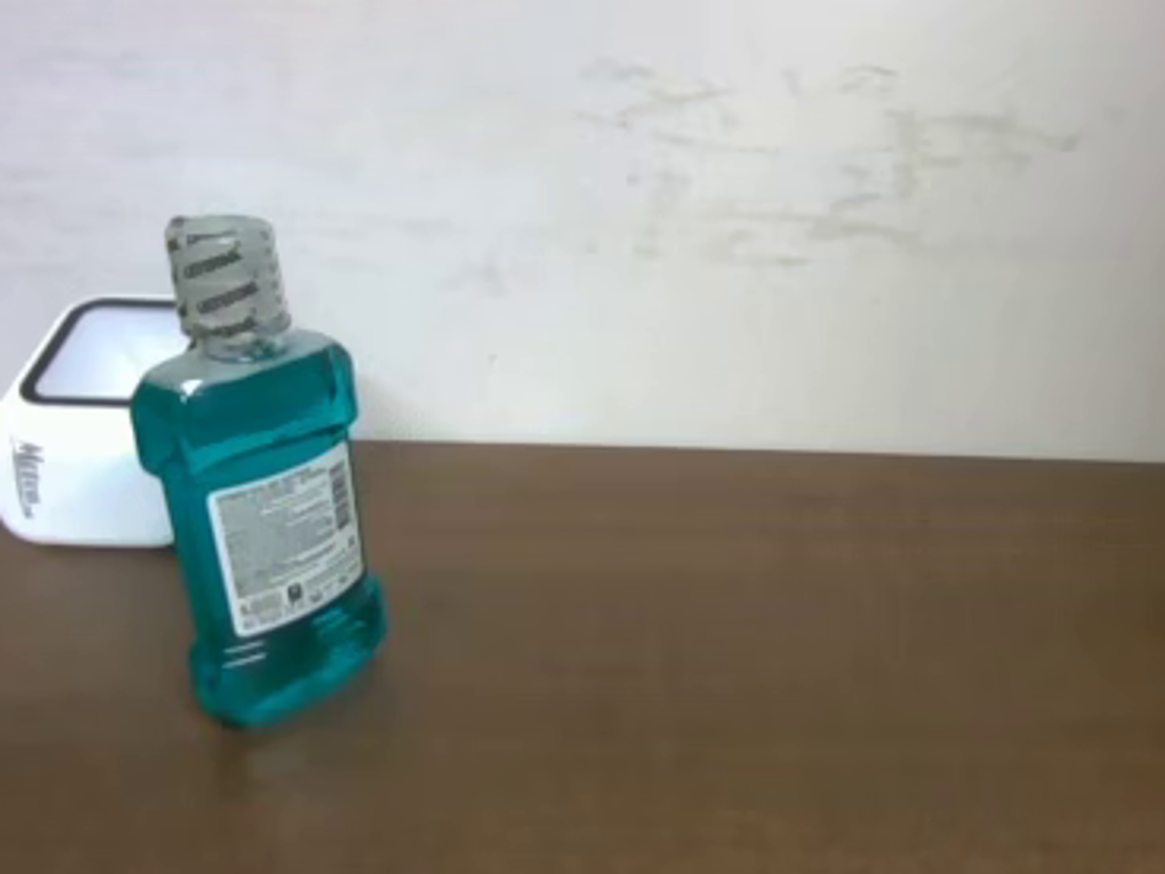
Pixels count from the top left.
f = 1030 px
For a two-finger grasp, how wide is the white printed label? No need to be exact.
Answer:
5 centimeters wide.
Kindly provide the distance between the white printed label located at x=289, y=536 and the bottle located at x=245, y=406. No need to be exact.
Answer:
I'd say 5 centimeters.
